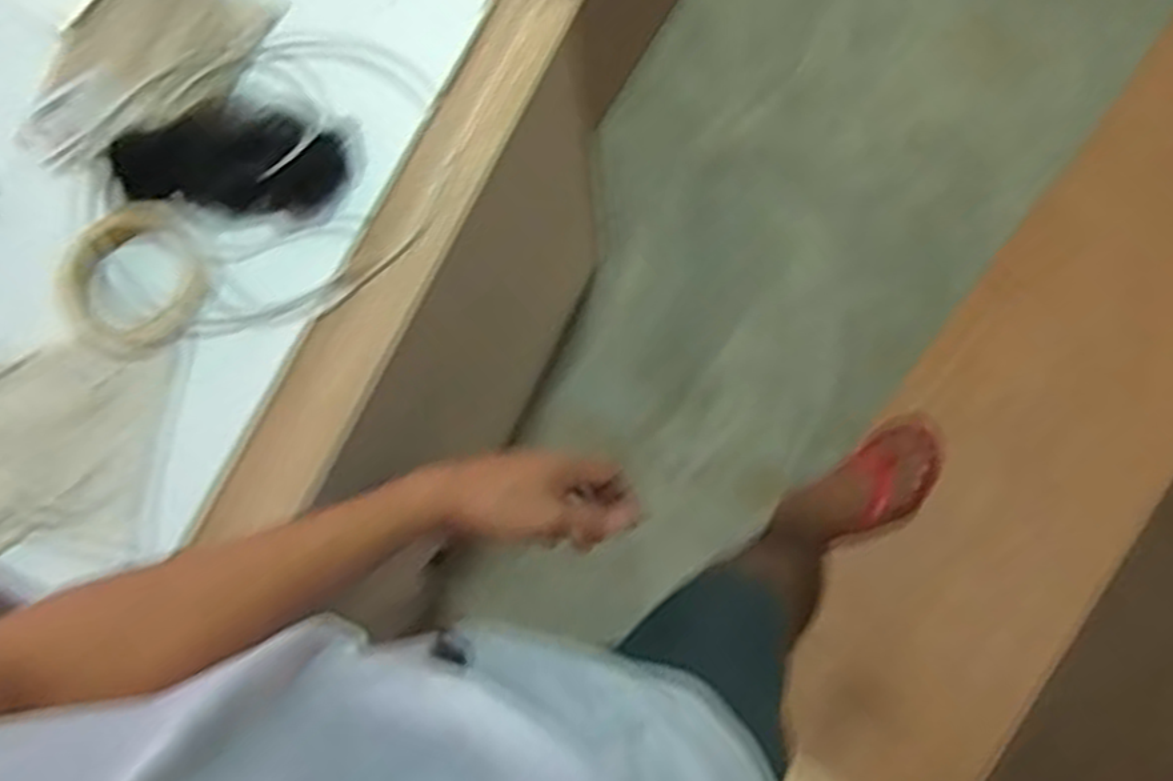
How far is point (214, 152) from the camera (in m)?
0.660
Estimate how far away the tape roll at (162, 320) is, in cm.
64.9
